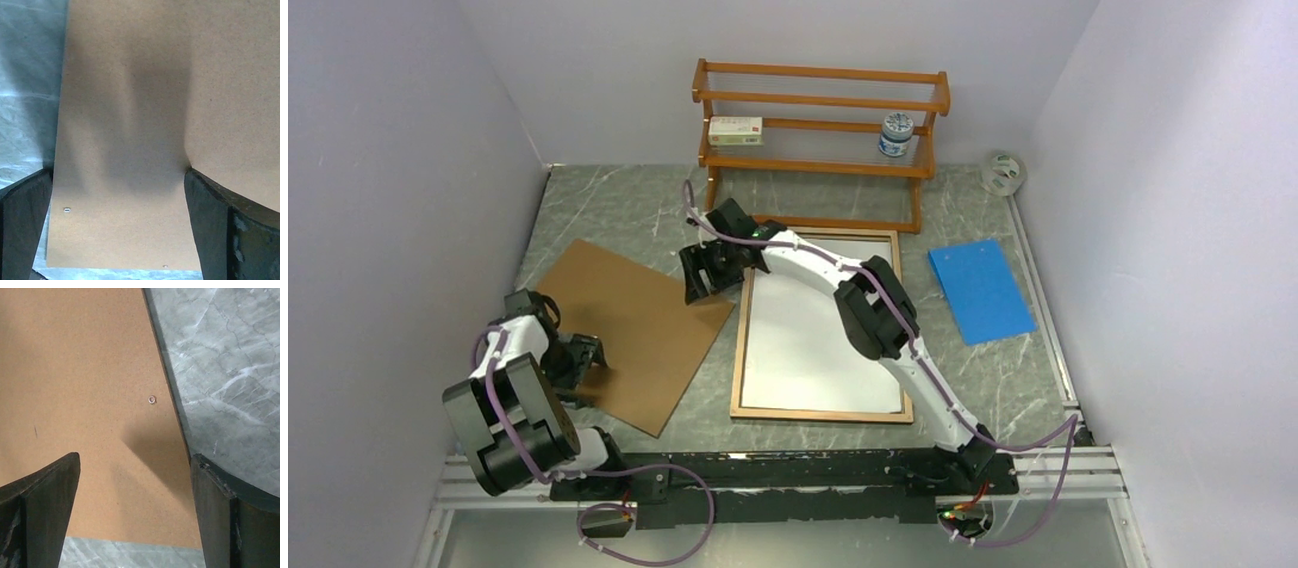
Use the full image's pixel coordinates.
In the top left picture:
left or right of the gripper, the brown board @ x=242, y=87?
right
Could you estimate how far the brown board @ x=242, y=87 is from the camera, in cm? Round it. Don't use digits.
eleven centimetres
